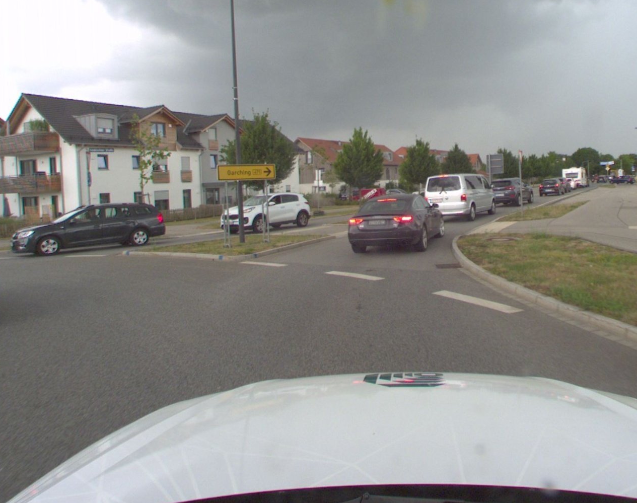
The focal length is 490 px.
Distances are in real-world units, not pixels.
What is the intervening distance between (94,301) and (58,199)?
3509 centimetres

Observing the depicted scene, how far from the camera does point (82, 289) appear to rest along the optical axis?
9411 mm

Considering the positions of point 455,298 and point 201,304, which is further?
point 201,304

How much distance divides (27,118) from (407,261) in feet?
131

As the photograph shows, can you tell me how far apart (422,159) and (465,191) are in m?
33.0

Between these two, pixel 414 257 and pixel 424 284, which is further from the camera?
pixel 414 257

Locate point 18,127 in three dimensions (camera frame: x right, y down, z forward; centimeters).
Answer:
(-2301, -980, 4158)

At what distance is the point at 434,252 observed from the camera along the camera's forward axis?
11.3 m

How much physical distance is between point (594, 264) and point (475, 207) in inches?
471

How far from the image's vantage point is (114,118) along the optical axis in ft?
130

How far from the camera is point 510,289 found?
22.6ft

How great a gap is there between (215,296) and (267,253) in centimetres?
549

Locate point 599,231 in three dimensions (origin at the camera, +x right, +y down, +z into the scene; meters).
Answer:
(7.61, -0.48, 12.20)

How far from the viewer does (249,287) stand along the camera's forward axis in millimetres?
8504

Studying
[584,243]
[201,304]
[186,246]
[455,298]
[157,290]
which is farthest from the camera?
[186,246]

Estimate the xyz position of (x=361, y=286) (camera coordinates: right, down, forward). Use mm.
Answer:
(740, 531, 7930)

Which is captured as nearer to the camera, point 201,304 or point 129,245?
point 201,304

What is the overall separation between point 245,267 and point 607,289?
7117 mm

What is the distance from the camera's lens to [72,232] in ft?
55.7

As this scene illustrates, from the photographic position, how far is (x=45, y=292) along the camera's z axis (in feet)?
30.7

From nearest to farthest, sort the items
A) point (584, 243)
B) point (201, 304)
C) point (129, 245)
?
point (201, 304) → point (584, 243) → point (129, 245)

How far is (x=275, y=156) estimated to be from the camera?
30.8 metres

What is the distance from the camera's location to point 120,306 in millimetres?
7605
